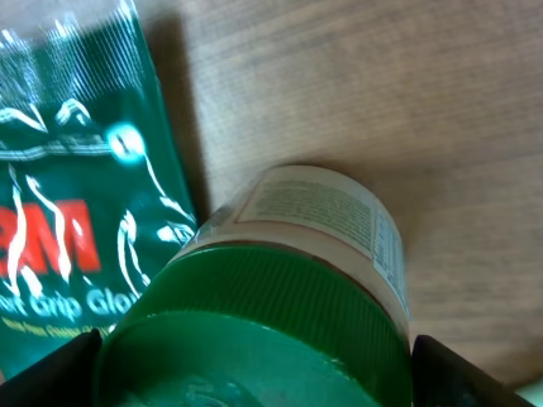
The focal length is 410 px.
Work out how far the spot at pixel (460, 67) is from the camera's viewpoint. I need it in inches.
4.8
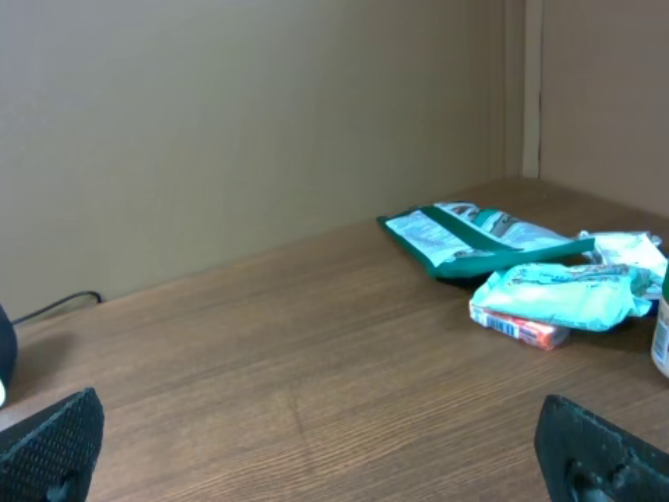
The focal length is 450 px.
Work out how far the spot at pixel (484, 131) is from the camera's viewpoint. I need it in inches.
27.4
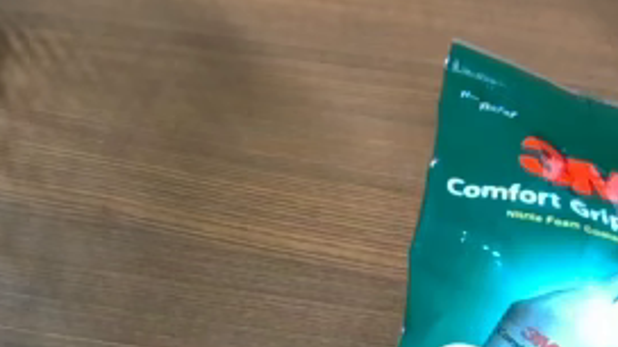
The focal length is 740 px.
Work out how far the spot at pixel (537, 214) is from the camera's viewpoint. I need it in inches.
12.2
